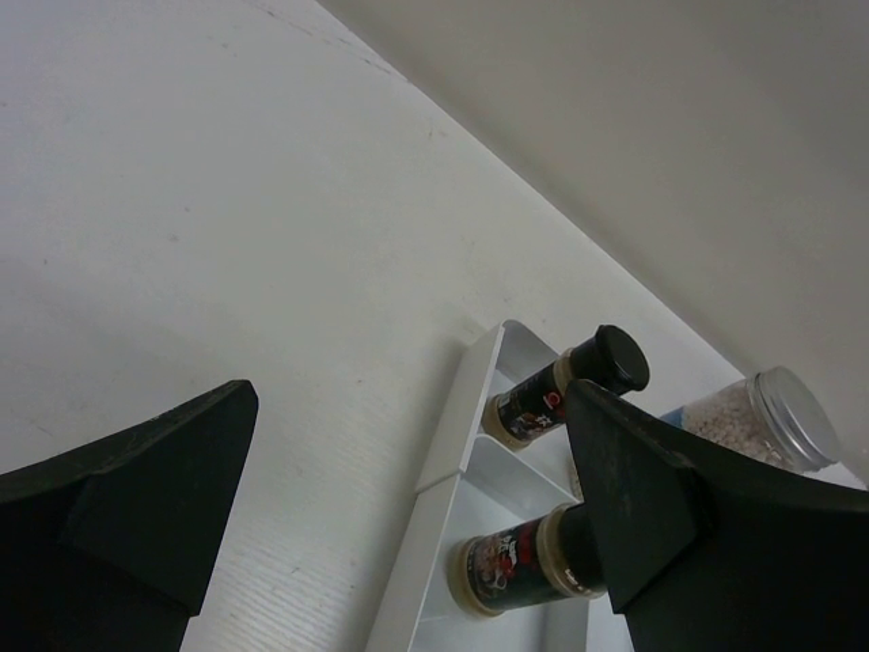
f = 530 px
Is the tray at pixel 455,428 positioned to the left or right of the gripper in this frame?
Right
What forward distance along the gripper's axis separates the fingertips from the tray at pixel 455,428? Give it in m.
0.068 metres
